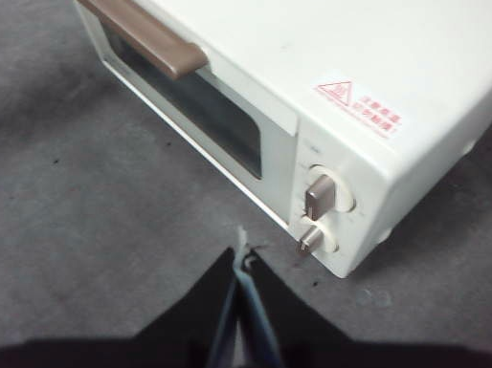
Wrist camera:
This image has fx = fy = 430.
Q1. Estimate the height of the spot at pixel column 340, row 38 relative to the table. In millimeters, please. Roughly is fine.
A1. roughly 205 mm

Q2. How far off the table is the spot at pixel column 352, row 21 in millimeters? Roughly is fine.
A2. roughly 205 mm

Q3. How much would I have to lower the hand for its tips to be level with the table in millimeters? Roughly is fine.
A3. roughly 264 mm

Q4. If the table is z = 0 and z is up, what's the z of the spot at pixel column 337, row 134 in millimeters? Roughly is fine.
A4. roughly 203 mm

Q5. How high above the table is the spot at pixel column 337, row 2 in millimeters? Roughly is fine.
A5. roughly 205 mm

